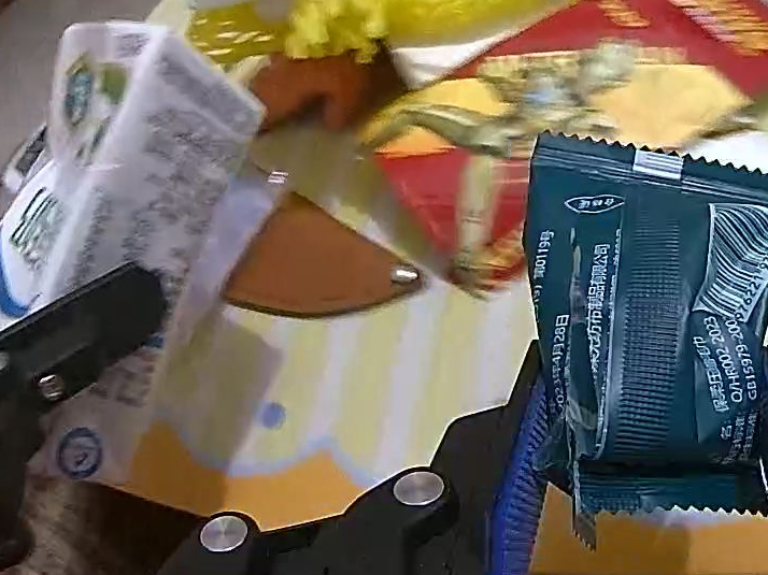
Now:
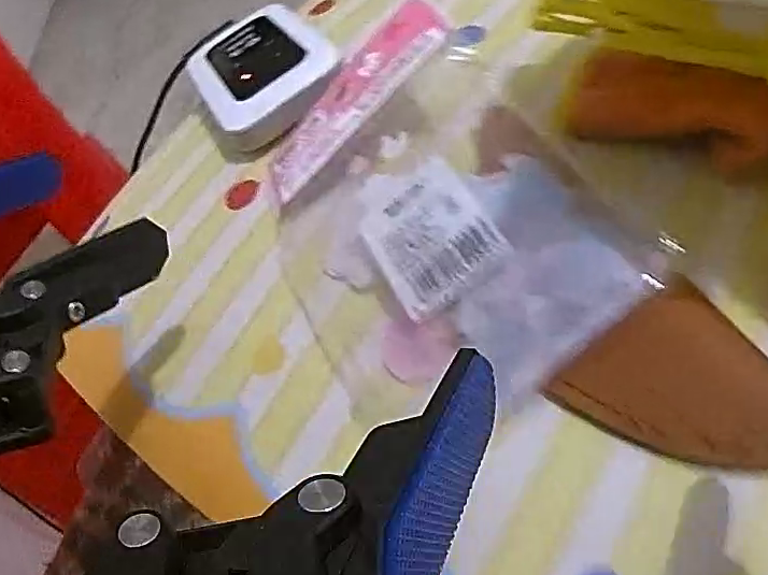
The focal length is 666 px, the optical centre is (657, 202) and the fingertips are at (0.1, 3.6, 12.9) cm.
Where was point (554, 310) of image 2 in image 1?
[221, 241]
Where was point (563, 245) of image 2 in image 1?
[227, 199]
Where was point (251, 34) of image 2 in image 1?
[38, 141]
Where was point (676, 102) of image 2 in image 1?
[294, 85]
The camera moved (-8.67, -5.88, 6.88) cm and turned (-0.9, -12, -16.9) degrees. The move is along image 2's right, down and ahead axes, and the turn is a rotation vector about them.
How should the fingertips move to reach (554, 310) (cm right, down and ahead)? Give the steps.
Same point in image 1: (221, 241)
Lens distortion: too large to triangulate
Depth ≈ 17.1 cm
Right of the camera = (x - centre x) × depth / focal length = (554 - 657) × 17.1 / 666 = -2.6 cm
Down from the camera = (y - centre y) × depth / focal length = (310 - 202) × 17.1 / 666 = 2.8 cm
Offset = (right, down, depth) - fingertips = (-2.6, 2.8, 17.1) - (0.1, 3.6, 12.9) = (-2.7, -0.8, 4.2) cm
Is that point where the fingertips would close? no
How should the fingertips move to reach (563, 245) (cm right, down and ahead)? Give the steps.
Same point in image 1: (227, 199)
Lens distortion: too large to triangulate
Depth ≈ 17.8 cm
Right of the camera = (x - centre x) × depth / focal length = (563 - 657) × 17.8 / 666 = -2.5 cm
Down from the camera = (y - centre y) × depth / focal length = (245 - 202) × 17.8 / 666 = 1.1 cm
Offset = (right, down, depth) - fingertips = (-2.5, 1.1, 17.8) - (0.1, 3.6, 12.9) = (-2.6, -2.5, 4.9) cm
Is that point where the fingertips would close? no
